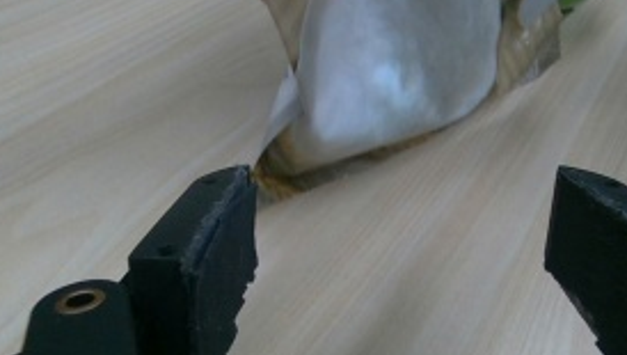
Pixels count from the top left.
Operator: Judging by depth only, is point x=367, y=188 nearer to the viewer than point x=85, y=328? Return a boolean.
Robot: false
Operator: What's the depth to point x=513, y=353? Measure in cm. Roughly is fine. Spell it out.
Robot: sixteen centimetres
Operator: How far is point x=602, y=92 from where the picture was taken? Measure in cm. Roughly is fine. Spell it out.
Robot: twenty-five centimetres
